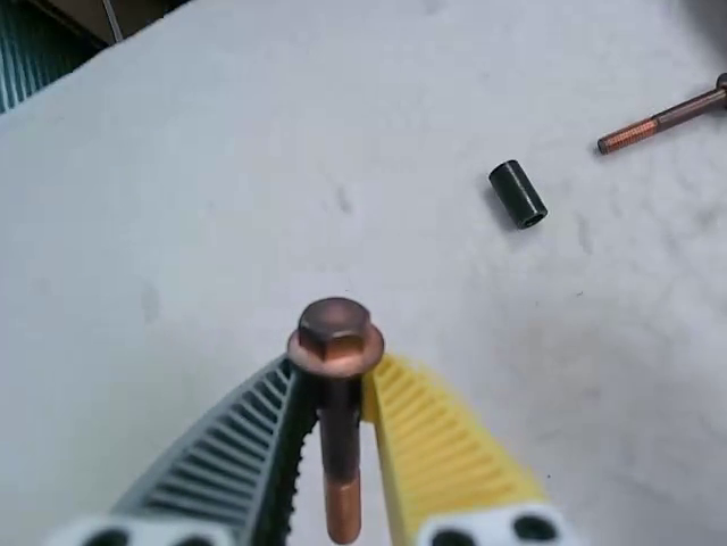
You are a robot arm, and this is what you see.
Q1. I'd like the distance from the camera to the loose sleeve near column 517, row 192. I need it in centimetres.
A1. 27.9

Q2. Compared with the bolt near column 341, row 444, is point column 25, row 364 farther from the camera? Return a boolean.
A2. True

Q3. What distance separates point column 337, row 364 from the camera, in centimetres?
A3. 11.1

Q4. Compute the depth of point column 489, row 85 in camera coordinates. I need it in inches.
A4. 12.5

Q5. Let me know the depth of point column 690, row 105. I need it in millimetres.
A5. 271

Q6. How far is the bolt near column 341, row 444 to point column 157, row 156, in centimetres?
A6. 31.8

